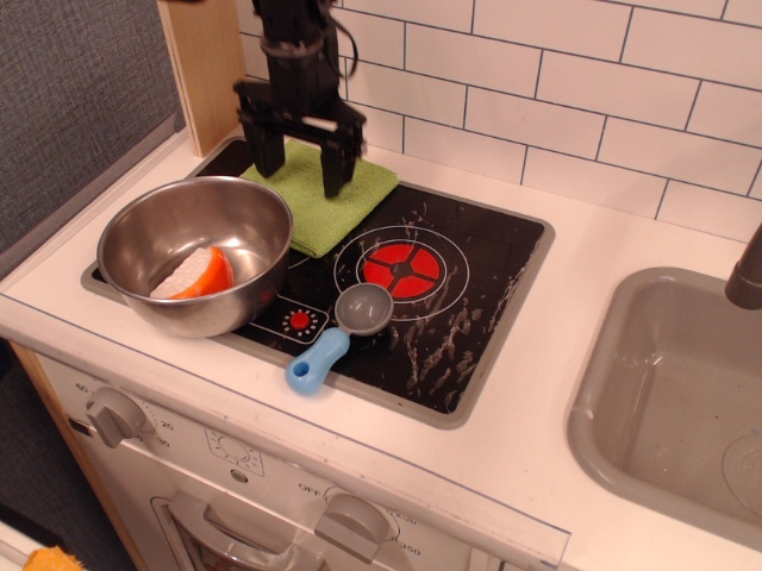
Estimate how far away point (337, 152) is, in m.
0.488
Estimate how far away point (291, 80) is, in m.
0.470
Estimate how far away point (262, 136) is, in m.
0.519
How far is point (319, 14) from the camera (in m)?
0.444
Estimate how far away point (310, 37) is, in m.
0.454
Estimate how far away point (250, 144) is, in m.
0.524
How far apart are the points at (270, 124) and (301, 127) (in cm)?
2.6
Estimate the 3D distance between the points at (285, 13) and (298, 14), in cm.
0.8
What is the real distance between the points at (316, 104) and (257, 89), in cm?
4.7
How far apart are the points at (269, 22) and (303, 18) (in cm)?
2.2
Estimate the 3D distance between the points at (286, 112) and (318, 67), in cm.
3.7
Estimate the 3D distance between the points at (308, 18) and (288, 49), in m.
0.022
